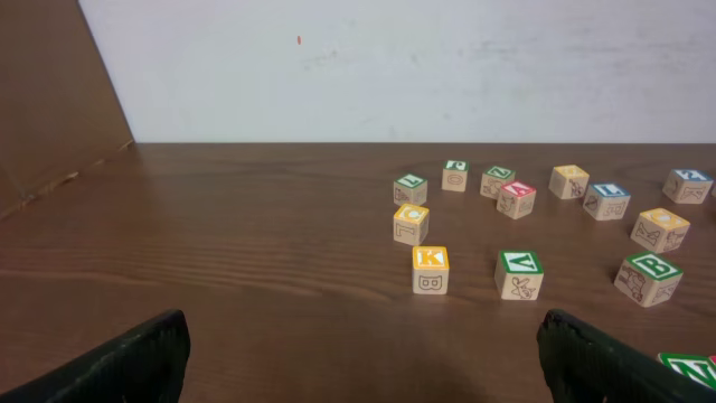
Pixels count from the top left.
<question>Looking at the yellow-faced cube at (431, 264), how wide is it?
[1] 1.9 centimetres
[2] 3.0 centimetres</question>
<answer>[2]</answer>
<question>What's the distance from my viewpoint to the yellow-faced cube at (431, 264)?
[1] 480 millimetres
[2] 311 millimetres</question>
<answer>[2]</answer>
